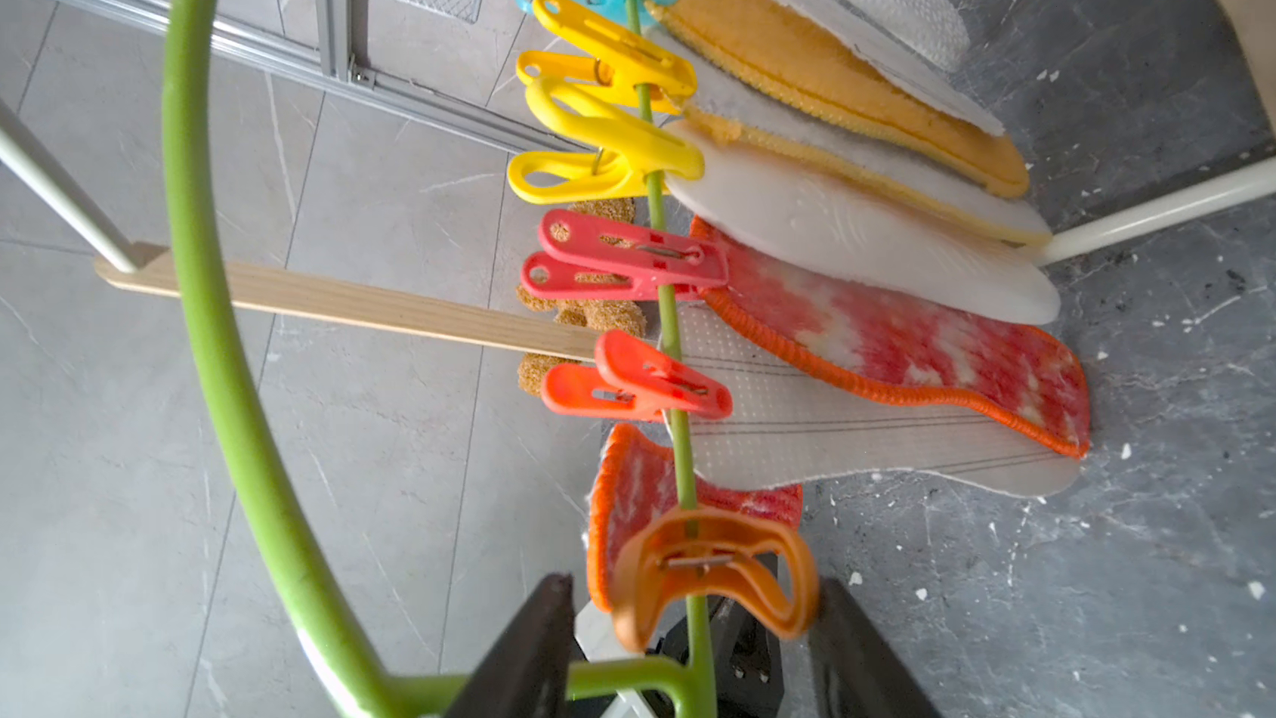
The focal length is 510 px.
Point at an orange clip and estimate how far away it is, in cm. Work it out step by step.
Position in the image: (670, 565)
Endpoints: (612, 584), (815, 565)
Size in the image = sqrt((815 - 612)^2 + (584 - 565)^2) = 204 px
Actual size ≈ 3.7 cm
Distance = focal length * actual size / size in the image = 510 * 3.7 / 204 = 9.2 cm
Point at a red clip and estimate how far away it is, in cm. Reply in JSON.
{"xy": [655, 257], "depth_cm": 13.7}
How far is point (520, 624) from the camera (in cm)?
7.9
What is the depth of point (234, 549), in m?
0.584
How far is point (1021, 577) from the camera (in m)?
0.286
